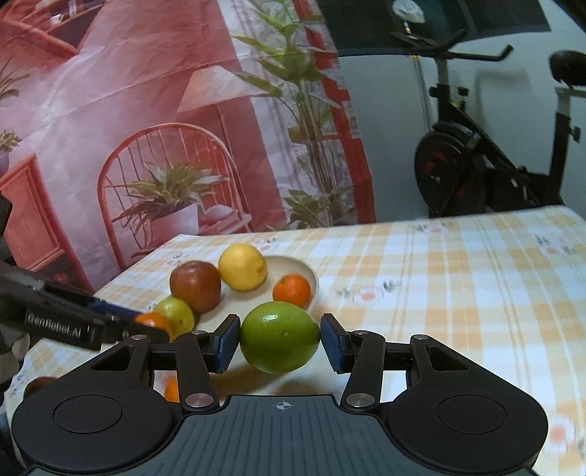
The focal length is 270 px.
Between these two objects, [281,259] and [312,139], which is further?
[312,139]

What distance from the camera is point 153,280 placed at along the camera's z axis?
471 millimetres

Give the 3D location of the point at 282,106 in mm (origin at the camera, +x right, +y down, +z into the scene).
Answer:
(6, -476, 778)

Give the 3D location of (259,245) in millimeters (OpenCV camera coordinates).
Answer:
(-36, -18, 472)

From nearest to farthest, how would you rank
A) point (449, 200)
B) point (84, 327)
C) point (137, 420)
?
point (137, 420) → point (84, 327) → point (449, 200)

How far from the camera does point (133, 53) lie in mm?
530

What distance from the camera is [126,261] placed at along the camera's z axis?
70.4 cm

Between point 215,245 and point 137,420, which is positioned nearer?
point 137,420

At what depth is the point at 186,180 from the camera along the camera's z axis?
71.8cm

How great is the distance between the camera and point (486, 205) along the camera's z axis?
3.115 ft

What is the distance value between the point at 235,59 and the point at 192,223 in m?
0.53

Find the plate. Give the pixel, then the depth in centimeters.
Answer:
(310, 273), 28.6 centimeters

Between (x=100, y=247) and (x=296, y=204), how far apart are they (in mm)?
629

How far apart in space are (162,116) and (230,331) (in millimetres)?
729

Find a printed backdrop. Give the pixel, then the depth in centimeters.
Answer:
(147,110), 60.9 centimeters

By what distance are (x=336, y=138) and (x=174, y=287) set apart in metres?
0.81

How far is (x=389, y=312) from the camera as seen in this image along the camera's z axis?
230 millimetres

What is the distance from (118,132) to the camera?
0.59 meters

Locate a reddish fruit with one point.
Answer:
[39,385]

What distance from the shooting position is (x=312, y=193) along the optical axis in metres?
0.91
